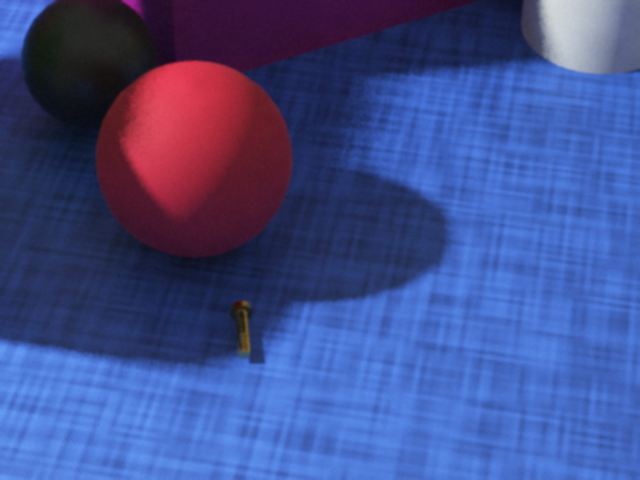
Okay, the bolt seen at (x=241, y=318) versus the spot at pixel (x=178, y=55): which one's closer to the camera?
the bolt seen at (x=241, y=318)

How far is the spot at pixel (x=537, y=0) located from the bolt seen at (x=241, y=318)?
19.4 centimetres

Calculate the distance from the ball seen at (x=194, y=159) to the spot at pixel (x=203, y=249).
3.6 centimetres

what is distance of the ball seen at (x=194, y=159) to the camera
51.8 centimetres

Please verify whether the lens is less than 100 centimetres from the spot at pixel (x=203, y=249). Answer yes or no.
yes

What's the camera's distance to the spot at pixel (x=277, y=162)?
53.4 centimetres

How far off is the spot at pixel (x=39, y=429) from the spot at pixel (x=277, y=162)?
11.6 centimetres

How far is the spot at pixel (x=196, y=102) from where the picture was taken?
52.2 centimetres

